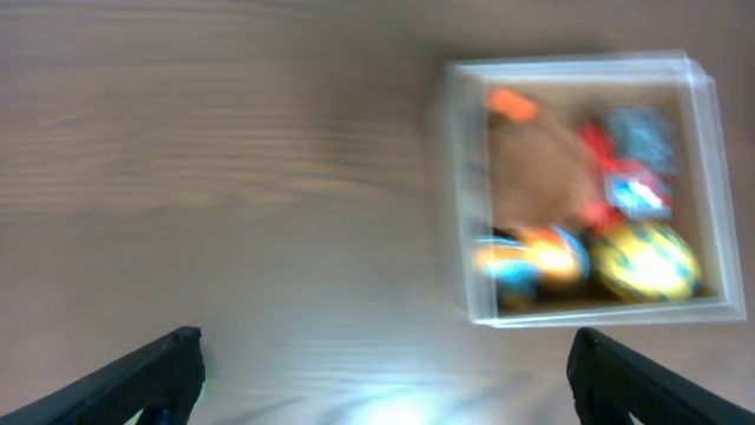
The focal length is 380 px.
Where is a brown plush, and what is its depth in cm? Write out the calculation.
Pixel: (544, 182)
Edges: (542, 106), (546, 225)
Span in pixels = sqrt((546 - 542)^2 + (225 - 106)^2) = 119 px
Real span: about 9.6 cm
Distance = focal length * real span / span in pixels = 380 * 9.6 / 119 = 30.7 cm
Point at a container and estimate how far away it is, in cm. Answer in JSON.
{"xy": [658, 80], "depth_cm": 29.6}
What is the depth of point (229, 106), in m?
0.371
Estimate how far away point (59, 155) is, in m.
0.358
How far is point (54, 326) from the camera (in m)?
0.341
